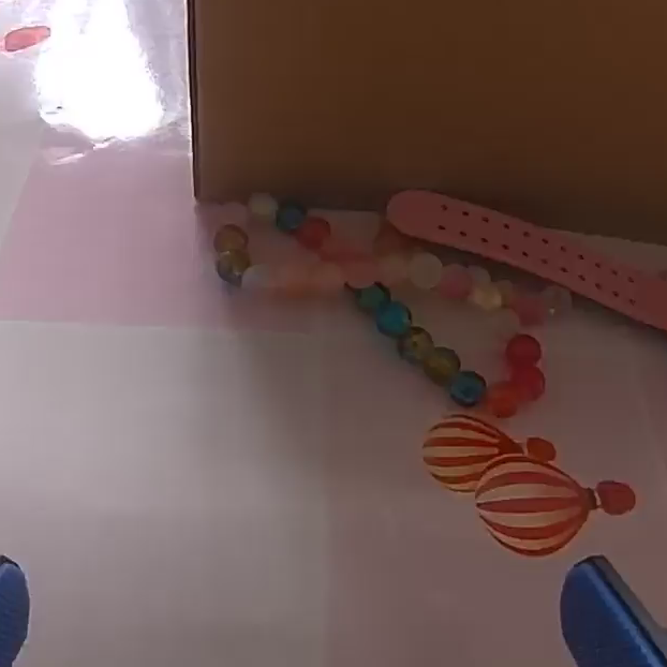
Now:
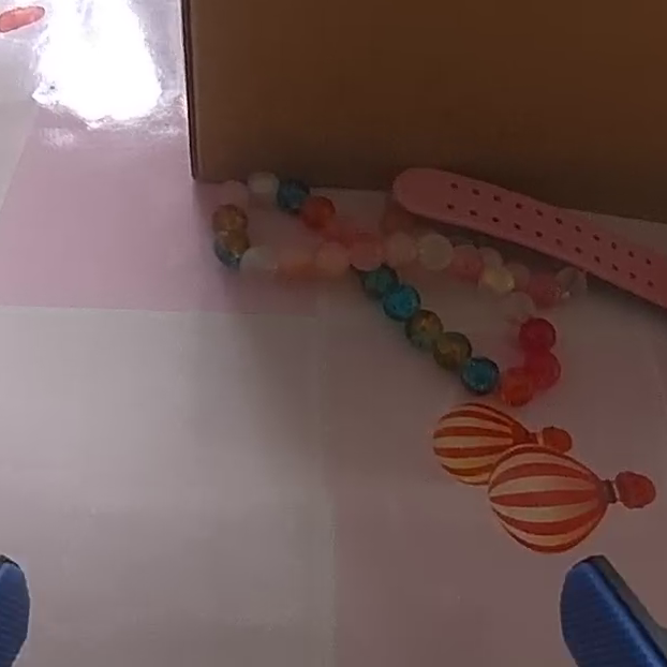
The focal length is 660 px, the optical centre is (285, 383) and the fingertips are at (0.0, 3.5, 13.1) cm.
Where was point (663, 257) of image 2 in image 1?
[646, 276]
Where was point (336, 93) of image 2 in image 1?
[330, 121]
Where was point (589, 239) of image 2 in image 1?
[574, 259]
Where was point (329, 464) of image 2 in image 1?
[323, 473]
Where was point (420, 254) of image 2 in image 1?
[412, 273]
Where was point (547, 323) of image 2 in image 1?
[532, 339]
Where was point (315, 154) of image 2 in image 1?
[312, 178]
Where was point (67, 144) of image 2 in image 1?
[73, 163]
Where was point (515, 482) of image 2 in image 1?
[500, 489]
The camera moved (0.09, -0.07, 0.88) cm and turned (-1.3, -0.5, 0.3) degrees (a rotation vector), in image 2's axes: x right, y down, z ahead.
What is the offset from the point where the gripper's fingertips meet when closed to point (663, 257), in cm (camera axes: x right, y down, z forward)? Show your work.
Match in image 1: (646, 276)
Lens distortion: too large to triangulate
Depth by eye ~ 18.3 cm
Right of the camera ~ 12.1 cm
Down from the camera ~ -4.0 cm
From the fingertips = (right, down, depth) - fingertips = (12.1, -4.0, 18.3) - (0.0, 3.5, 13.1) = (12.1, -7.5, 5.2) cm
Would the fingertips close on that exact spot? no
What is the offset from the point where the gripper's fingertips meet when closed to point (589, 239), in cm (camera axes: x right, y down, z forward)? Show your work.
Match in image 1: (574, 259)
Lens distortion: too large to triangulate
Depth by eye ~ 18.1 cm
Right of the camera ~ 9.2 cm
Down from the camera ~ -4.4 cm
From the fingertips = (right, down, depth) - fingertips = (9.2, -4.4, 18.1) - (0.0, 3.5, 13.1) = (9.2, -7.9, 5.0) cm
Would the fingertips close on that exact spot? no
